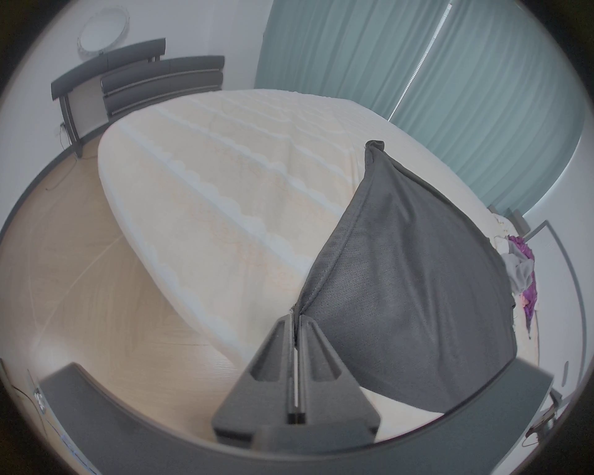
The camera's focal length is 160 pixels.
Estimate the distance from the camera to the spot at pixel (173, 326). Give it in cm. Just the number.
37.3
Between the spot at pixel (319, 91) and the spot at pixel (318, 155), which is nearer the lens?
spot at pixel (318, 155)
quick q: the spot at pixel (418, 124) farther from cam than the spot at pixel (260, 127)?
Yes.
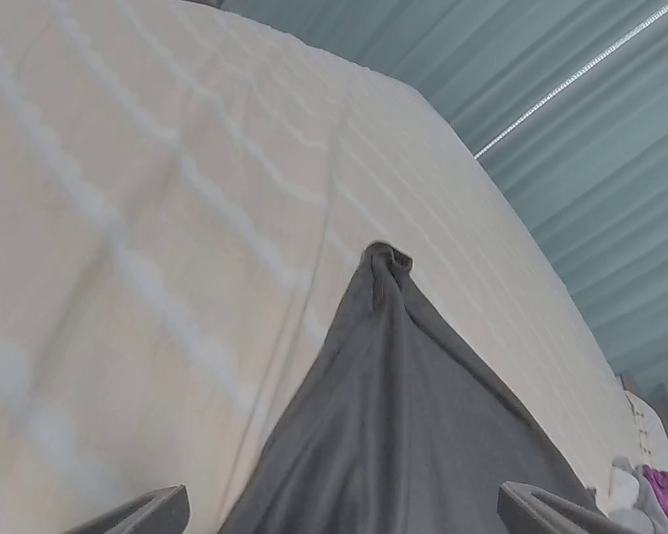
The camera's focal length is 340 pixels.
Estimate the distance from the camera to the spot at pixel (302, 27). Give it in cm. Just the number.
168.3
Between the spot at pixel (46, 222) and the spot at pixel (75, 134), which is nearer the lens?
spot at pixel (46, 222)
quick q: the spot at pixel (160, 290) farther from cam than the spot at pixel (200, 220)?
No.
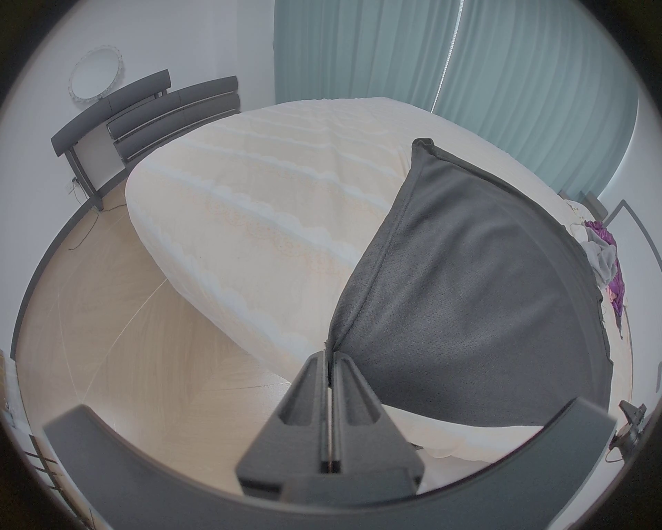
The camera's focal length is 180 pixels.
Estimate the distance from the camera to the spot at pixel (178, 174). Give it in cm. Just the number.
17.5
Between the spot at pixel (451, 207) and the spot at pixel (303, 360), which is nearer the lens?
spot at pixel (303, 360)
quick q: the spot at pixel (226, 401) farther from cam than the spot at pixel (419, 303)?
Yes.
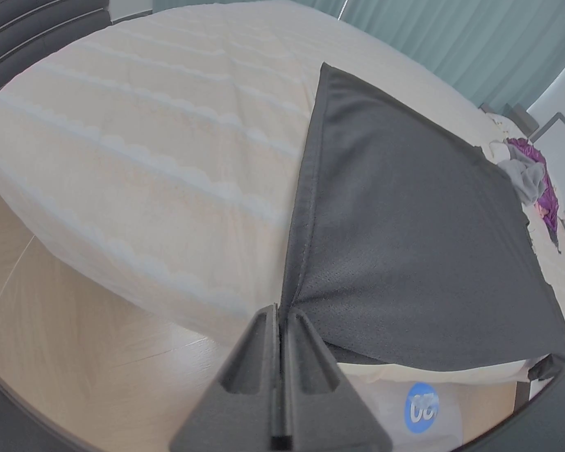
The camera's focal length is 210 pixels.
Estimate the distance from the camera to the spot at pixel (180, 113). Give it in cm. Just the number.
18.0
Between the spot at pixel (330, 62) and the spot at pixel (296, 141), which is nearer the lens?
spot at pixel (296, 141)
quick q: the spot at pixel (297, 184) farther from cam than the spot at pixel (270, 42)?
No.
